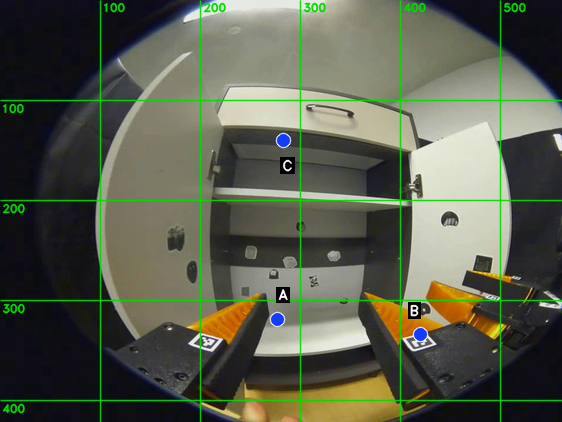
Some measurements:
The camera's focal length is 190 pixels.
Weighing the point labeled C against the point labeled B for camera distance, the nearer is the point labeled B.
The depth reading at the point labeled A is 558mm.
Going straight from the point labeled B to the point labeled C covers 462mm.
